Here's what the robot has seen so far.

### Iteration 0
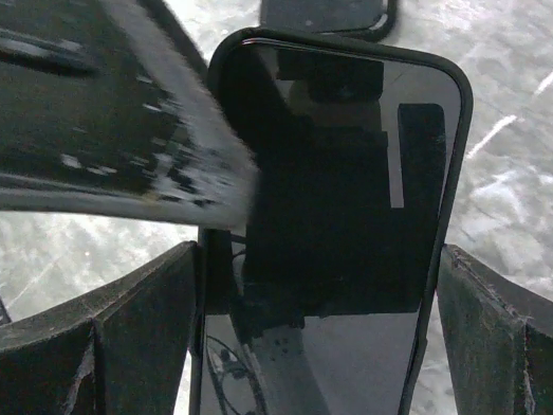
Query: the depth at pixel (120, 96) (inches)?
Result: about 3.0 inches
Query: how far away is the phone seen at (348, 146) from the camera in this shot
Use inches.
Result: about 5.2 inches

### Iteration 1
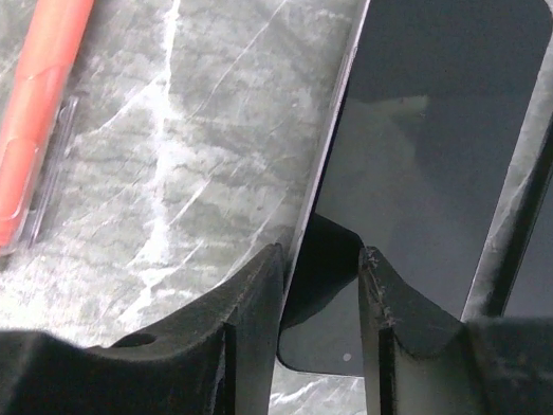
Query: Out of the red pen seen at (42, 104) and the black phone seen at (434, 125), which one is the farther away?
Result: the black phone
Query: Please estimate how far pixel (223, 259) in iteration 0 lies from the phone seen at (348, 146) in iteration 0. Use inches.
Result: about 2.0 inches
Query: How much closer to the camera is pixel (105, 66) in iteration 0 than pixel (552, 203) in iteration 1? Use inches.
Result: 3.5 inches
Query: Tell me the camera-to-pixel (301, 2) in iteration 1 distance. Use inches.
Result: about 5.5 inches
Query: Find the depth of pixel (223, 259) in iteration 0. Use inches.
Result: about 5.6 inches
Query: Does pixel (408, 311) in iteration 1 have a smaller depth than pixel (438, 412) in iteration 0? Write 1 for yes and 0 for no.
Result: 1
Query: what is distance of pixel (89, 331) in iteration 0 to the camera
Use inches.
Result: about 3.4 inches
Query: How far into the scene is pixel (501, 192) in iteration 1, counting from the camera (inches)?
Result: about 6.4 inches
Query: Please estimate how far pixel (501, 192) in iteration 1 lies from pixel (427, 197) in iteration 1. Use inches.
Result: about 1.3 inches
